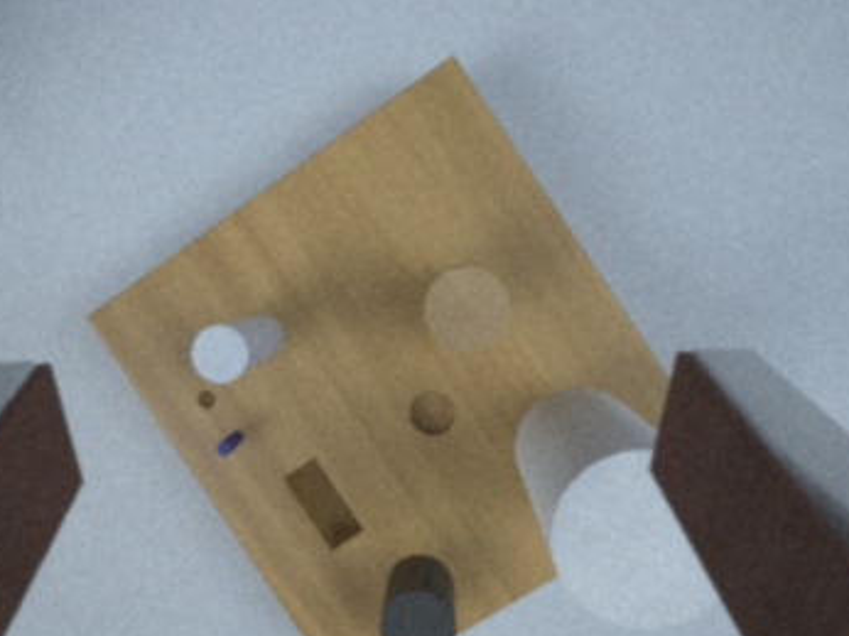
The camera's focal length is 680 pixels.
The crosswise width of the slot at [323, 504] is 1.1 centimeters.
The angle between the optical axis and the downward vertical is 5°.
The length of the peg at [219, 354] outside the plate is 3.5 centimeters.
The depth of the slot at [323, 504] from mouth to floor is 1.1 centimeters.
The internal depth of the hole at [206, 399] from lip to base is 0.3 centimeters.
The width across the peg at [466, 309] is 1.9 centimeters.
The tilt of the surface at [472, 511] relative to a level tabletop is 0°.
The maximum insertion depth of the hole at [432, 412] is 0.5 centimeters.
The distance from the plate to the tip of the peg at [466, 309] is 3.1 centimeters.
